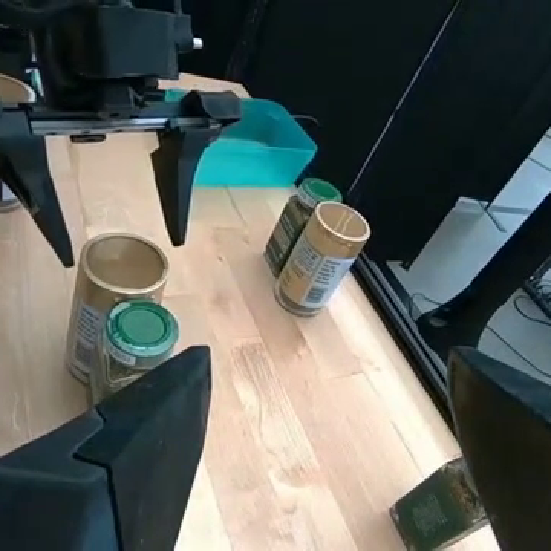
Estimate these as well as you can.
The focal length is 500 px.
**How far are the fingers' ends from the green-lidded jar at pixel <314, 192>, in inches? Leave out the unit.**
16.2

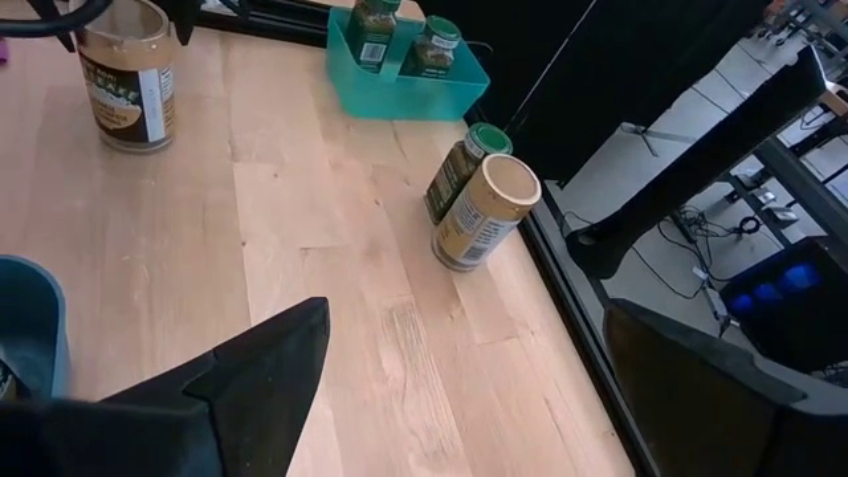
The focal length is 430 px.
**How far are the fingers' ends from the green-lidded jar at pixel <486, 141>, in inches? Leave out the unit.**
12.2

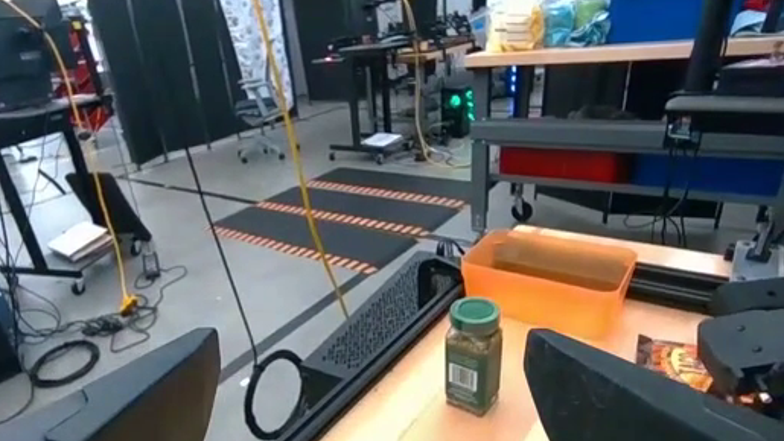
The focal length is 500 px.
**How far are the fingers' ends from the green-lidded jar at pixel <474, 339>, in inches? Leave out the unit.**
14.2

